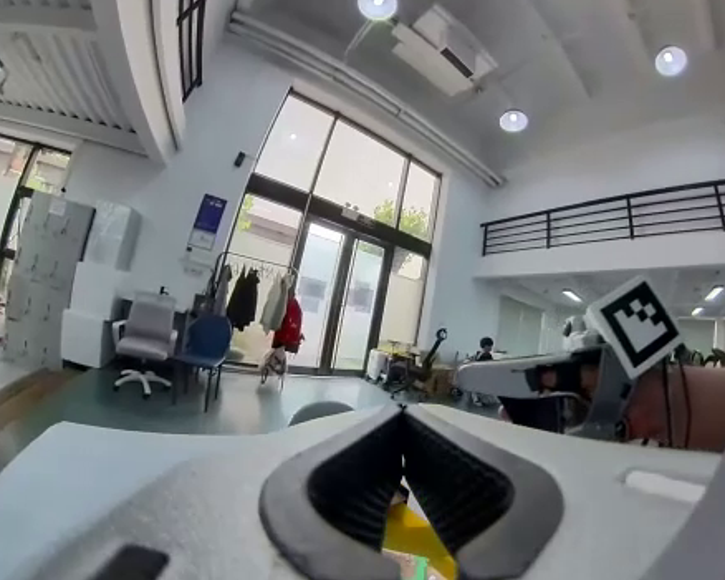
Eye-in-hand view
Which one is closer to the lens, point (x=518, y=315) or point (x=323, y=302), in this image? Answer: Should be point (x=323, y=302).
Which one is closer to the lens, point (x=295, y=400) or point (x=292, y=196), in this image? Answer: Should be point (x=295, y=400).
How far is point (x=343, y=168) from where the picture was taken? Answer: 406 centimetres.
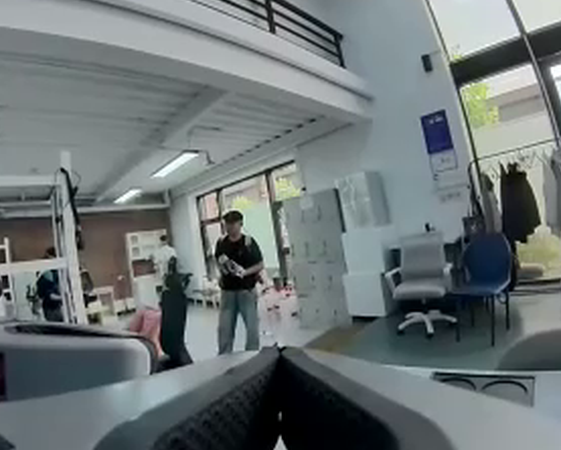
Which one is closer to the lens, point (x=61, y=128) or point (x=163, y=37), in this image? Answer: Should be point (x=163, y=37).
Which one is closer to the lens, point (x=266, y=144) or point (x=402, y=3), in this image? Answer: Should be point (x=402, y=3).
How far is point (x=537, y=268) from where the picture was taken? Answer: 277 centimetres.
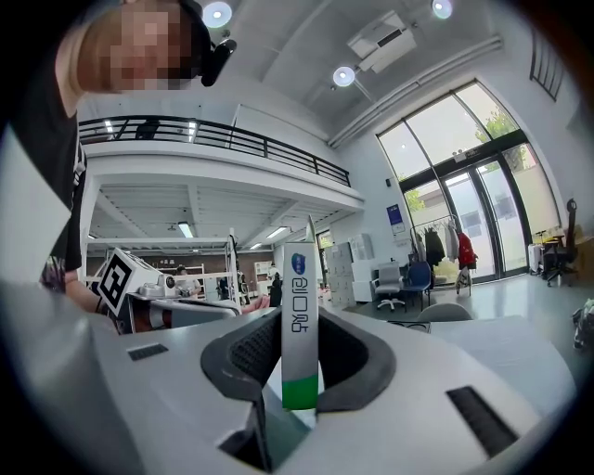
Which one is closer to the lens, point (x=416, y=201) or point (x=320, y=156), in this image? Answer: Should be point (x=416, y=201).
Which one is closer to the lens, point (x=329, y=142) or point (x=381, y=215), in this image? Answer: Should be point (x=381, y=215).
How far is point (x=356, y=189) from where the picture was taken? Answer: 374 centimetres.
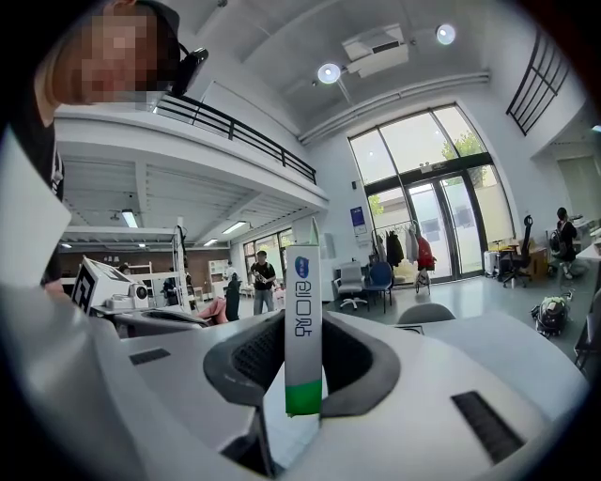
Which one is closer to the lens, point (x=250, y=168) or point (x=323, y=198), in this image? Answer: Should be point (x=250, y=168).
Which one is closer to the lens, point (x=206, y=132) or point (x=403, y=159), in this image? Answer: Should be point (x=206, y=132).
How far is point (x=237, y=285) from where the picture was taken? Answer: 210 centimetres.
